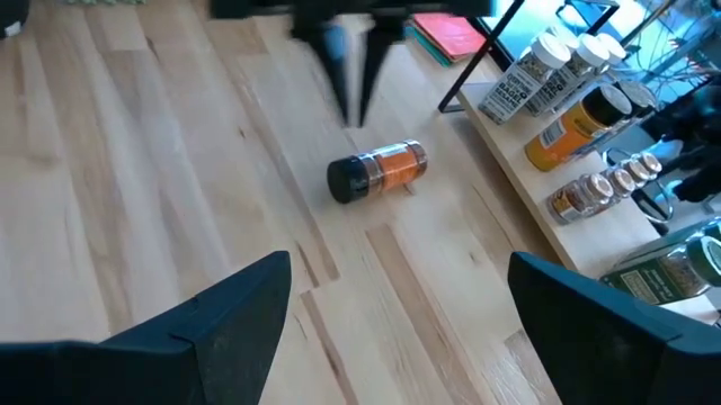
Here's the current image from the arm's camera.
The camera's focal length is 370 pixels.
Cutting away the image from the bottom up, is the spice jar at pixel (366,173) gone before the black cap at pixel (606,105)?
=> yes
Measuring how far the black cap at pixel (606,105) is from the spice jar at pixel (366,173), with the tape's end hooked on the spice jar at pixel (366,173), which way does the tape run across the photo: left or right?
=> right
Suppose the black cap at pixel (606,105) and a cup placed at the exact middle of the image trade positions. Which way does the cup travel, left or right?
=> right
